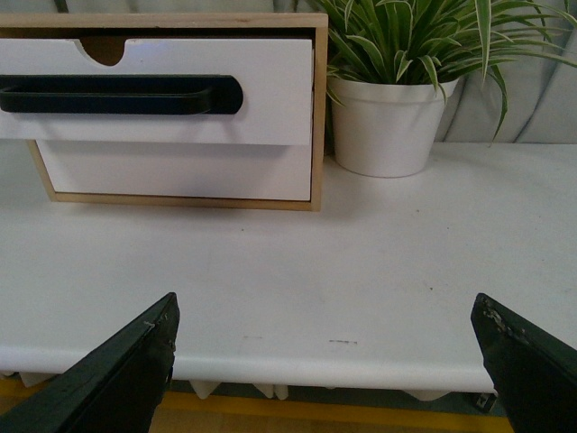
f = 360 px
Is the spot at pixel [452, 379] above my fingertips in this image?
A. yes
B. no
B
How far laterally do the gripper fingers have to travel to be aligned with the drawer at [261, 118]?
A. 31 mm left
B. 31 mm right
A
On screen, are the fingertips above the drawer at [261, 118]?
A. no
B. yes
A
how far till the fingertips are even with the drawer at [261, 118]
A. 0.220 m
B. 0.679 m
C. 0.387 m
A
